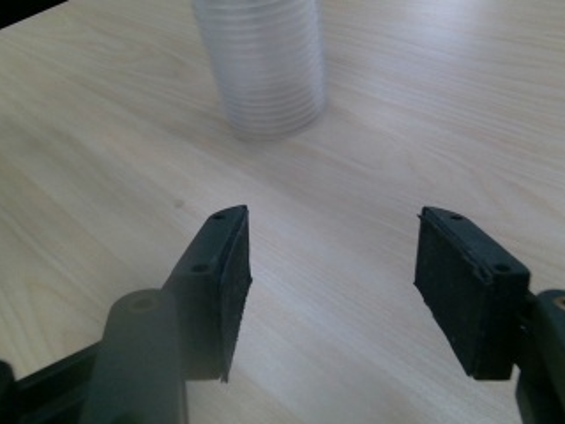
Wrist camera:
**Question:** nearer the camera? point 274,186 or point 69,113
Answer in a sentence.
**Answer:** It looks like point 274,186 is nearer.

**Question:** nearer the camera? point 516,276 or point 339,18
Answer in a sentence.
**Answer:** It looks like point 516,276 is nearer.

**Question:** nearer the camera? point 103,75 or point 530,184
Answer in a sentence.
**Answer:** It looks like point 530,184 is nearer.

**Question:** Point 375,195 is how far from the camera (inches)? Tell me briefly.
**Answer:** Looks like 7.8 inches.

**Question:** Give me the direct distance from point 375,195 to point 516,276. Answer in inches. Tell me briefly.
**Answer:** ~5.2 inches

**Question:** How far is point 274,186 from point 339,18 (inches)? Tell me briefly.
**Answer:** Approximately 8.3 inches.

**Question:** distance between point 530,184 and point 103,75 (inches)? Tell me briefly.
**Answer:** Approximately 13.2 inches.

